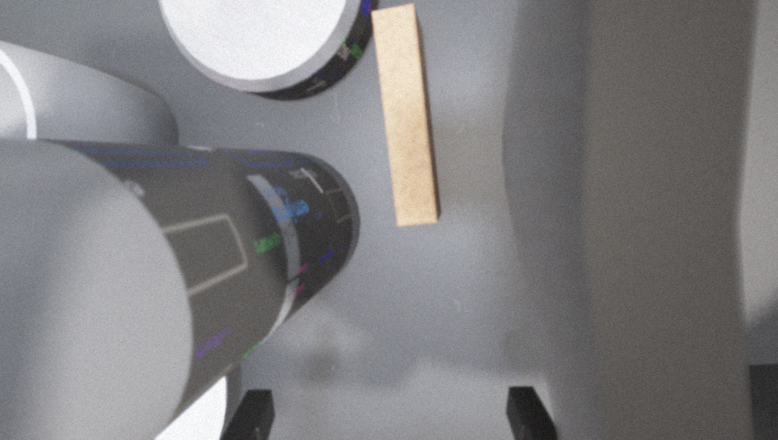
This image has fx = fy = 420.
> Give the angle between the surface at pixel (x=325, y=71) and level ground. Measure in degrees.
90
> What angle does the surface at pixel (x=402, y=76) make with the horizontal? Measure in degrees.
0
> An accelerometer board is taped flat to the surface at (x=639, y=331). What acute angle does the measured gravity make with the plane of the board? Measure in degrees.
90
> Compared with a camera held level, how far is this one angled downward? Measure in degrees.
77
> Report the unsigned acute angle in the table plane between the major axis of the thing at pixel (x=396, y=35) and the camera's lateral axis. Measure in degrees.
83
